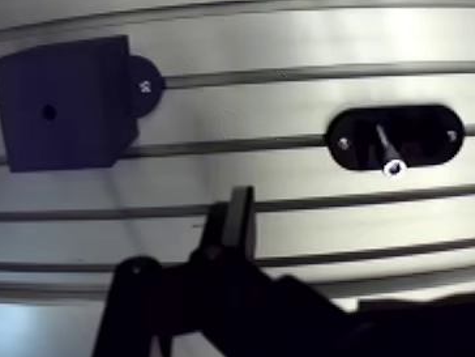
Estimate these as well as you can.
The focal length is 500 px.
[request] Seen from the camera, which is farther off, the dark square block or the black oval cradle?
[reply] The black oval cradle
[request] how big is the black oval cradle lengthwise
No need to be exact.
[reply] 4 inches
